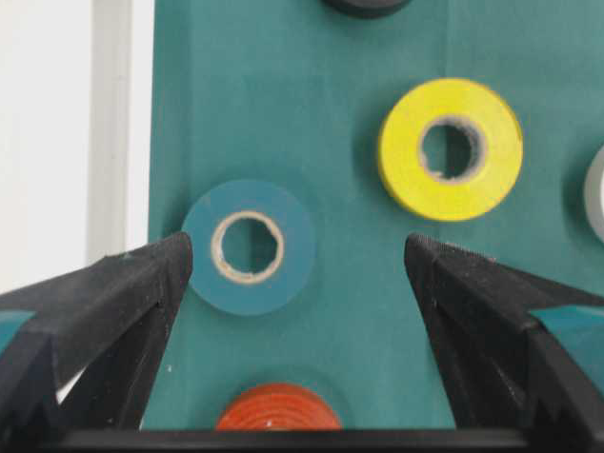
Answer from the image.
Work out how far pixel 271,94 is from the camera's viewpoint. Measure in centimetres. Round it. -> ~33 cm
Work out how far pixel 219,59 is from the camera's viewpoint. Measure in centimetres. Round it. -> ~33 cm
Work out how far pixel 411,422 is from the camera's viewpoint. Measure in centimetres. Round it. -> ~34 cm
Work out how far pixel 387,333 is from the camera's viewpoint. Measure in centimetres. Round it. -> ~34 cm
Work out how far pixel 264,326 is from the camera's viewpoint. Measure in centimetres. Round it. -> ~33 cm
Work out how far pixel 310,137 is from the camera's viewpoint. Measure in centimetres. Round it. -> ~33 cm
